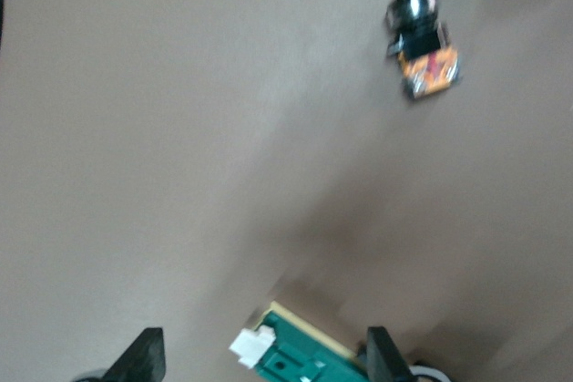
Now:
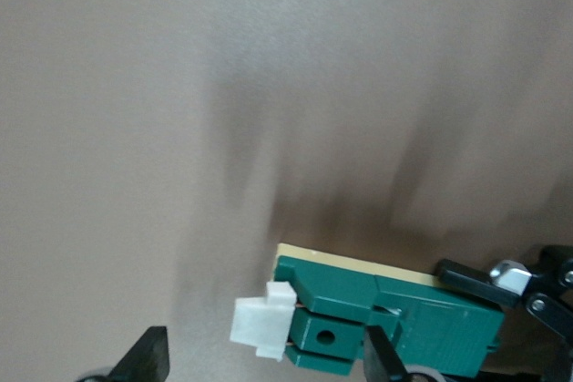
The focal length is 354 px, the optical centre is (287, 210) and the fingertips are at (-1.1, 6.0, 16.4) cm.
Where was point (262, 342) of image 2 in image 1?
[246, 355]
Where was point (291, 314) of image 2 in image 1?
[268, 347]
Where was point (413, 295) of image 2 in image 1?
[333, 359]
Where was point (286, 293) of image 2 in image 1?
[270, 335]
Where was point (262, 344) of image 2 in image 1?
[245, 356]
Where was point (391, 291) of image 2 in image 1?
[323, 353]
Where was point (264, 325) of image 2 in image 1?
[251, 347]
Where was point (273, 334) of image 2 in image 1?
[254, 353]
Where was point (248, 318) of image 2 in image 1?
[244, 341]
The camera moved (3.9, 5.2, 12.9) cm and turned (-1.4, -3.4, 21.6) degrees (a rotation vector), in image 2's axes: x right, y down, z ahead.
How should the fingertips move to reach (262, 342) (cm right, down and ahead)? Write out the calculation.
Same point in image 1: (246, 355)
Lens distortion: small
Without the rotation = (246, 355) rotated by (1.4, 3.4, -21.6) degrees = (321, 346)
Shift in x = 321 - 262 = 59 px
Pixels from centre = 321 - 287 = 34 px
Depth = (focal length * move right - pixels from centre * move ahead) / shift = (354 * 3.9 - 34 * 12.9) / 59 = (1380.6 - 438.6) / 59 = 942 / 59 = 16.0 cm
Right of the camera = (x - centre x) * depth / focal length = (262 - 287) * 16.0 / 354 = -1.1 cm
Down from the camera = (y - centre y) * depth / focal length = (342 - 210) * 16.0 / 354 = 6.0 cm
From the fingertips = (right, down, depth) - fingertips = (-1.1, 6.0, 16.0) - (-1.1, 6.0, 16.4) = (0.0, 0.0, -0.4) cm
If I closed now, would that point be between the fingertips? yes
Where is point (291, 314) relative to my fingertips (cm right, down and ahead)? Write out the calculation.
Same point in image 1: (268, 347)
Lens distortion: small
Without the rotation = (268, 347) rotated by (1.4, 3.4, -21.6) degrees = (338, 331)
Shift in x = 338 - 291 = 47 px
Pixels from centre = 338 - 287 = 51 px
Depth = (focal length * move right - pixels from centre * move ahead) / shift = (354 * 3.9 - 51 * 12.9) / 47 = (1380.6 - 657.9) / 47 = 722.7 / 47 = 15.4 cm
Right of the camera = (x - centre x) * depth / focal length = (291 - 287) * 15.4 / 354 = 0.2 cm
Down from the camera = (y - centre y) * depth / focal length = (314 - 210) * 15.4 / 354 = 4.5 cm
From the fingertips = (right, down, depth) - fingertips = (0.2, 4.5, 15.4) - (-1.1, 6.0, 16.4) = (1.3, -1.5, -1.0) cm
If I closed now, would that point be between the fingertips? maybe
